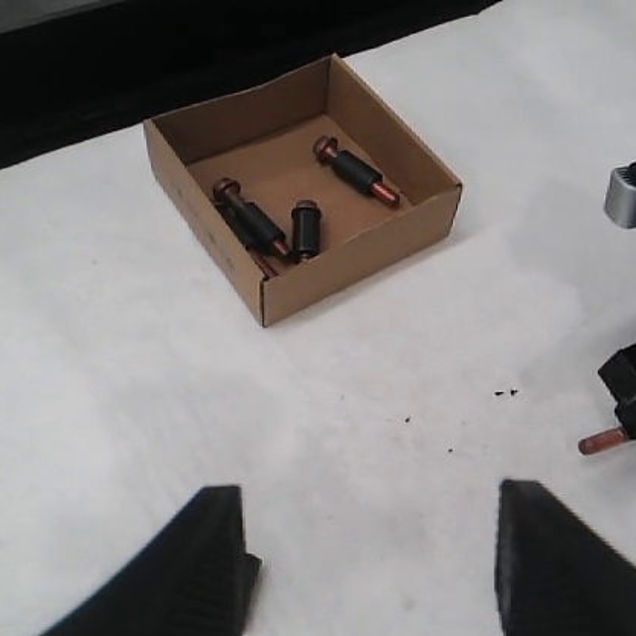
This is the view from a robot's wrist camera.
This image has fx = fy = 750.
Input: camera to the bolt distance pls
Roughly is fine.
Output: The depth is 416 millimeters.
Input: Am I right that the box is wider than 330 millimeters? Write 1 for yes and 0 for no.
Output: 0
